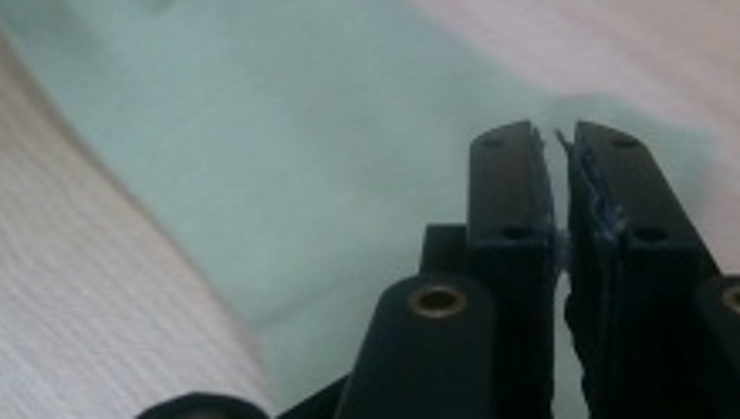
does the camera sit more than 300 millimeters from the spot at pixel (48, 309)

No.

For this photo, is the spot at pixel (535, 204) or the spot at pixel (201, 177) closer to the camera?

The spot at pixel (535, 204).

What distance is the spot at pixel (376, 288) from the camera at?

140 millimeters.

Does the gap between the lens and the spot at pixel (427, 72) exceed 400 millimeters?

No.

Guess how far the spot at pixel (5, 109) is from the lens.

179 millimeters.

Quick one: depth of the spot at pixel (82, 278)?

160 millimeters.

